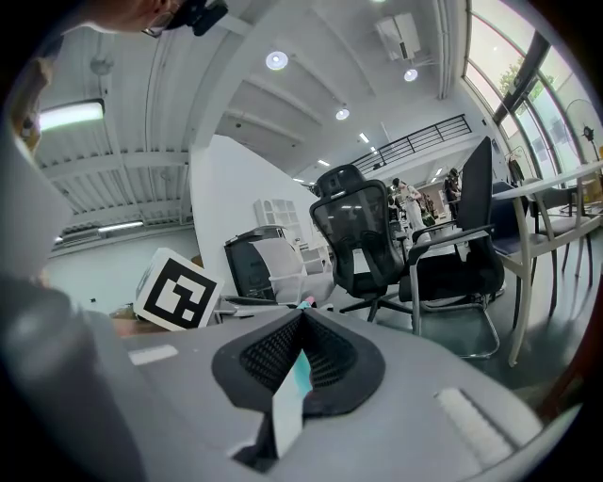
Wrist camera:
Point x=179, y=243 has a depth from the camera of 357 cm.
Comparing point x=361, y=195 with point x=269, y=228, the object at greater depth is point x=269, y=228.
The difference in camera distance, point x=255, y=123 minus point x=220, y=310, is 408 cm.
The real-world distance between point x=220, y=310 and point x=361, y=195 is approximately 81 cm.
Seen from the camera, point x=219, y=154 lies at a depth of 243 cm.
